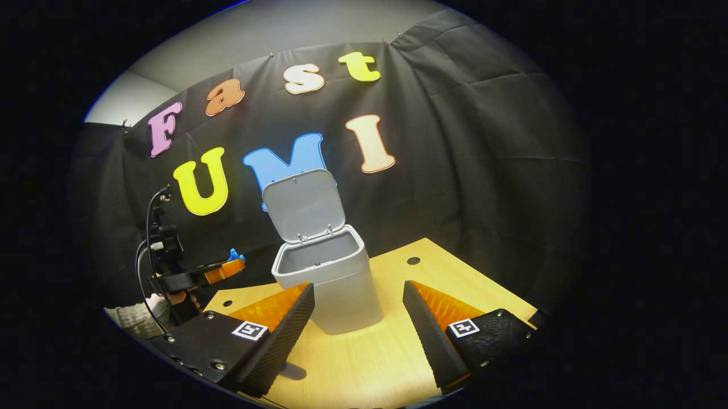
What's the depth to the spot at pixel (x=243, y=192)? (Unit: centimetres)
68.3
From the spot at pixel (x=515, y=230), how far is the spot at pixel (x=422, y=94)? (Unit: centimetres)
89.9
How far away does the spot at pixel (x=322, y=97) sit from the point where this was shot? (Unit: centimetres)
70.3
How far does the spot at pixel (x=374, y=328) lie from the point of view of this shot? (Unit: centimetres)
40.5
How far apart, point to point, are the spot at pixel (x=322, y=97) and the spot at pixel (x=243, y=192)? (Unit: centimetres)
61.9
